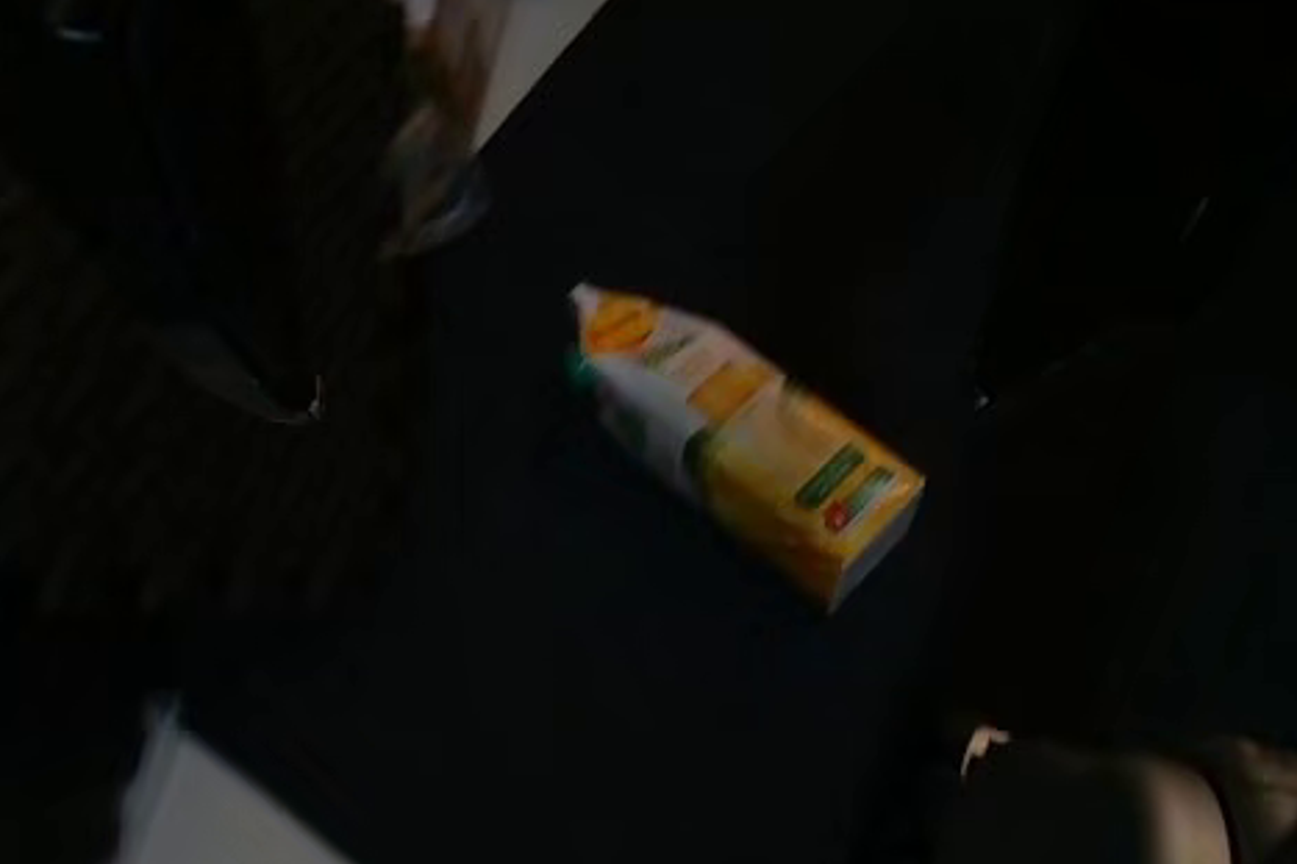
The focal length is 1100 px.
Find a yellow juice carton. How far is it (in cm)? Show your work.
Pixel: (729, 432)
Edge pixels: (679, 488), (773, 369)
Size in pixels = √((773 − 679)² + (488 − 369)²) = 152 px
True size ≈ 8.5 cm
Depth = focal length × true size ÷ size in pixels = 1100 × 8.5 ÷ 152 = 61.5 cm
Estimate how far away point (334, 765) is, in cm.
62.6
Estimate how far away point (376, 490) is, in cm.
65.3
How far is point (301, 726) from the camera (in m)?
0.637
